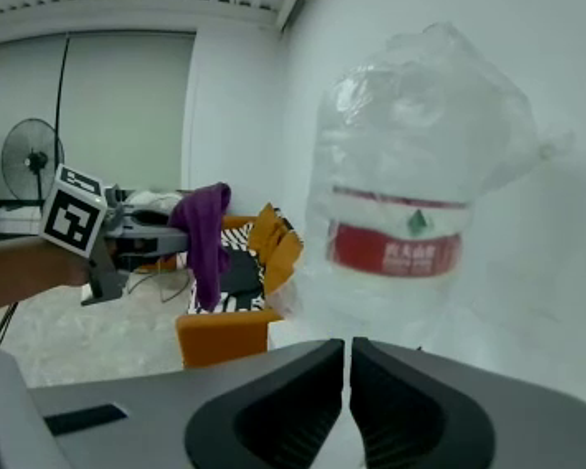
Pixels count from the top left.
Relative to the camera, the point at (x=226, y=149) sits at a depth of 294 centimetres.
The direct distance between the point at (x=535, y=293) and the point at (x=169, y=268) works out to 278 centimetres.
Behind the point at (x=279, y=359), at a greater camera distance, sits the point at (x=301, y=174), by 177 centimetres.
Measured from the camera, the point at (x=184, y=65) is 267 centimetres away.
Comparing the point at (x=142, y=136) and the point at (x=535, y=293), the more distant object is the point at (x=142, y=136).
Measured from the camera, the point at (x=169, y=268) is 251 centimetres away.
